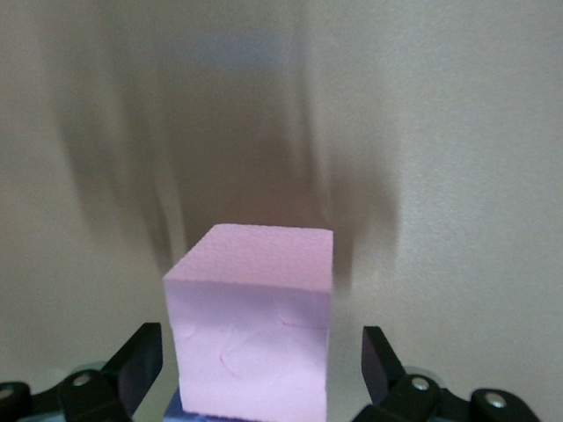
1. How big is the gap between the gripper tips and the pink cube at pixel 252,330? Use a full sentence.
The gap between the jaw tips and the pink cube at pixel 252,330 is about 5.0 cm.
